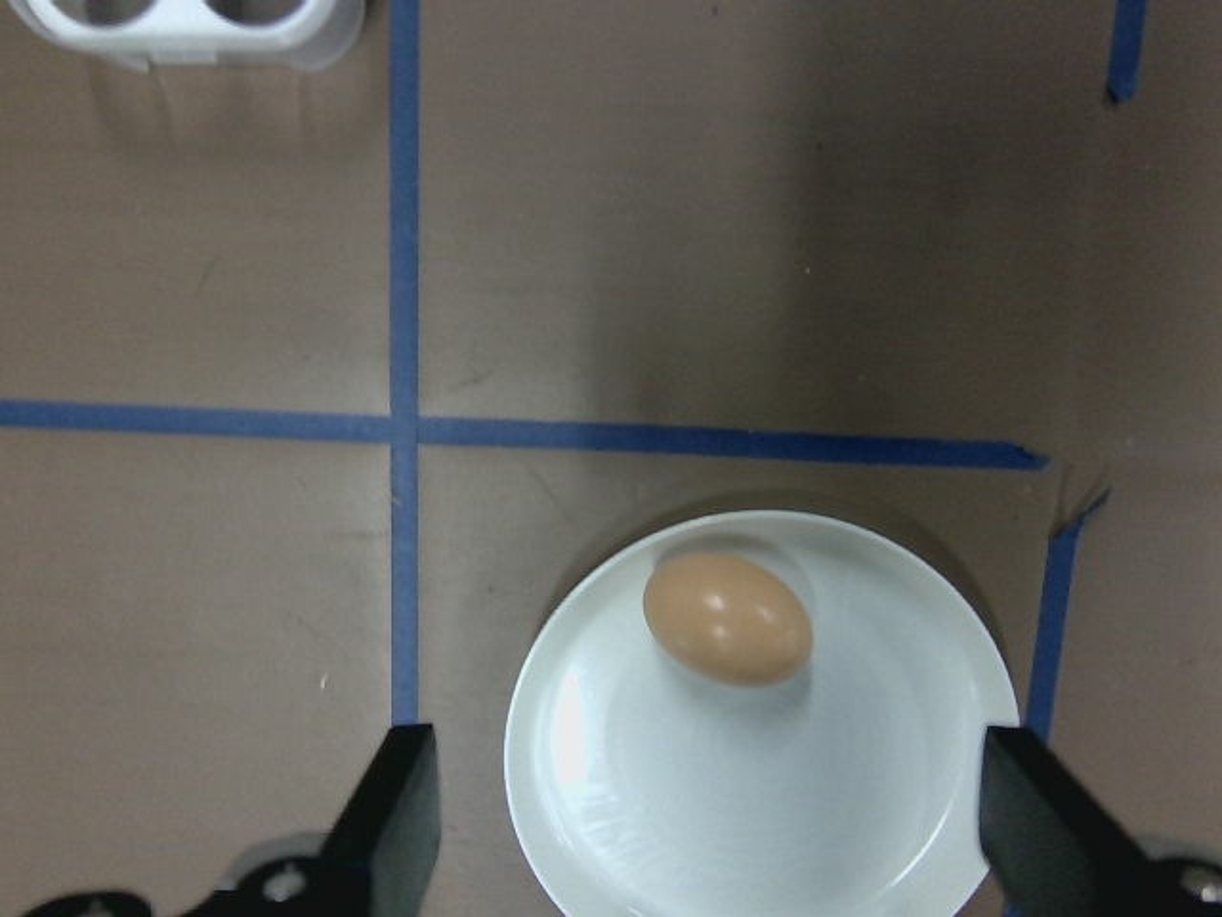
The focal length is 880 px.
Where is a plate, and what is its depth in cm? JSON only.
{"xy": [631, 803], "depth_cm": 33.3}
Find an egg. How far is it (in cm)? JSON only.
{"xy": [726, 616], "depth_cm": 28.8}
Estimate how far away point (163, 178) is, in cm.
30.2
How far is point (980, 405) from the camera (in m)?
0.309
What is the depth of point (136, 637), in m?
0.331
